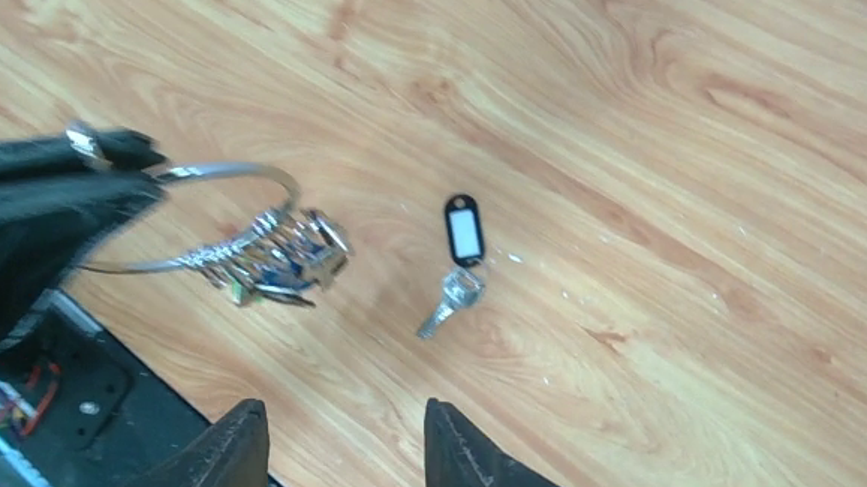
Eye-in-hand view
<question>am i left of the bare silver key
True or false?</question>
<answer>true</answer>
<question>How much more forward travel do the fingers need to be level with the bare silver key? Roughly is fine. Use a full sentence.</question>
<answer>To be level with the bare silver key, the gripper must still advance 207 millimeters.</answer>
